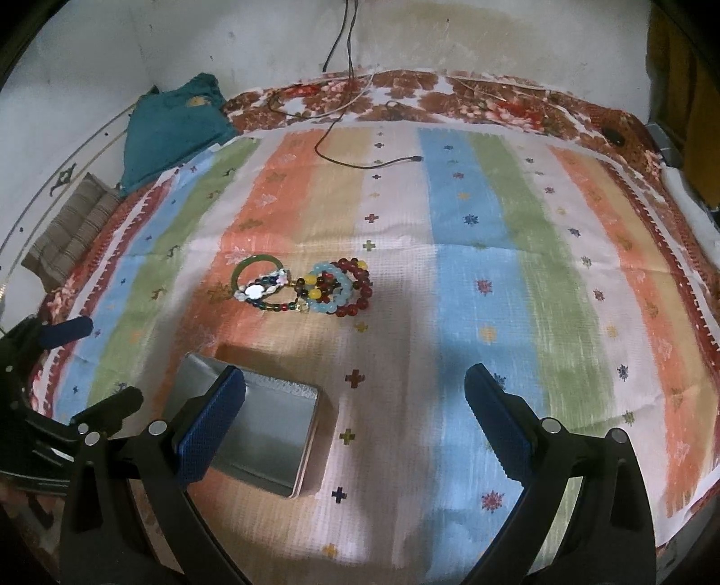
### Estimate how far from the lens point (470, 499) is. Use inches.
7.0 in

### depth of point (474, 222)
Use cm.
35.9 cm

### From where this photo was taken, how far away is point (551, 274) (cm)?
30.1 cm

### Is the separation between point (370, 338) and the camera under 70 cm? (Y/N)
Y

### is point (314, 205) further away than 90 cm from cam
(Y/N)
N

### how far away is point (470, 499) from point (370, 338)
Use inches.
7.5 in

